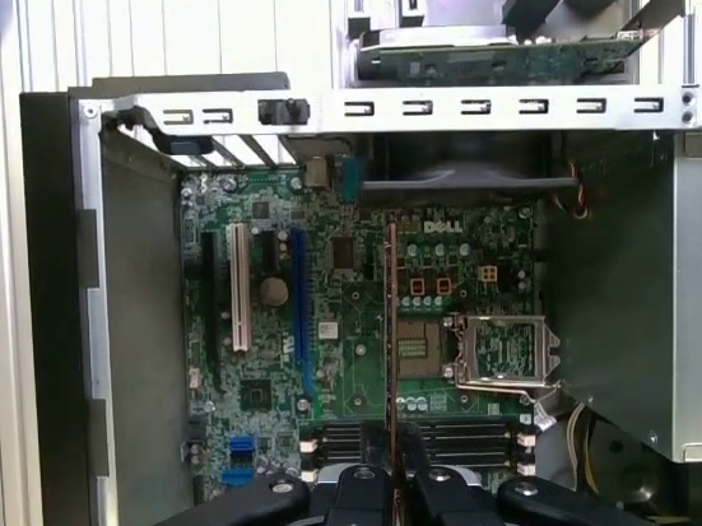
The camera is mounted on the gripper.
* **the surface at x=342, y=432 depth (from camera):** 34.6 centimetres
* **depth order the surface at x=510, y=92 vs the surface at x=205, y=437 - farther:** The surface at x=205, y=437
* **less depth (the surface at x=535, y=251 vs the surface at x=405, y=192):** The surface at x=405, y=192
